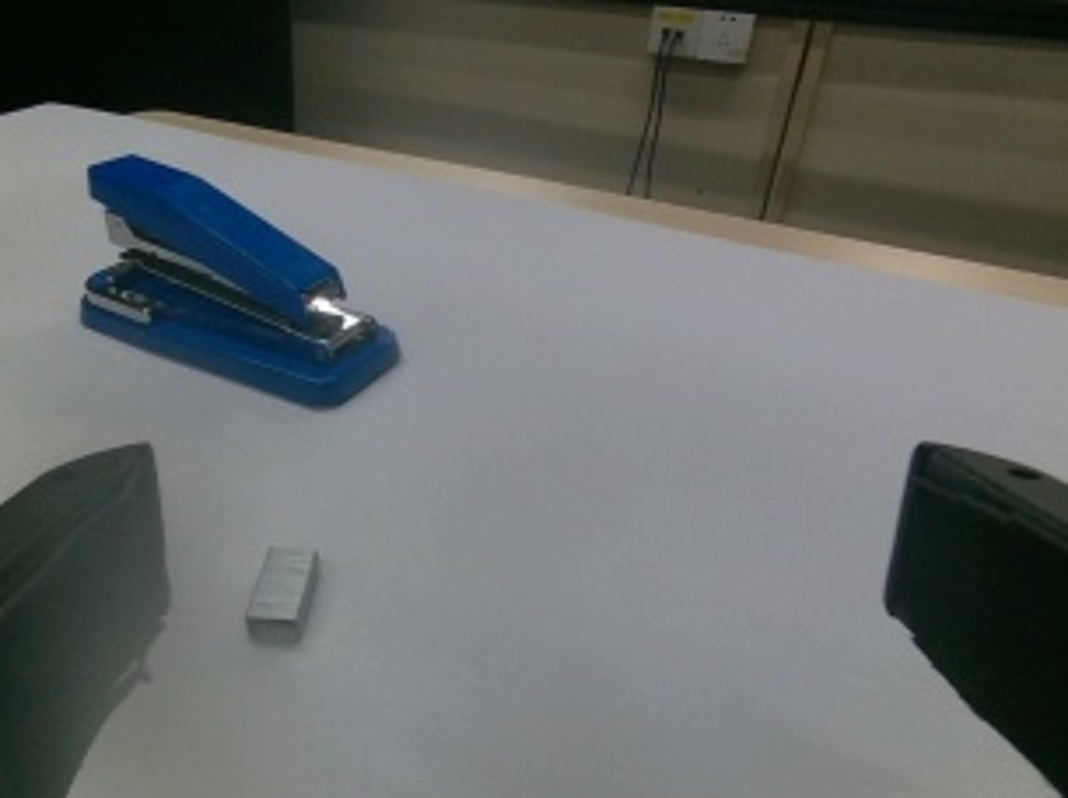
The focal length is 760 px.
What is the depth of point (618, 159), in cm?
147.1
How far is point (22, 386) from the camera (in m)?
0.272
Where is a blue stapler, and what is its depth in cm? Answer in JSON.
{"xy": [222, 295], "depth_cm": 28.4}
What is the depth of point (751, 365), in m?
0.292
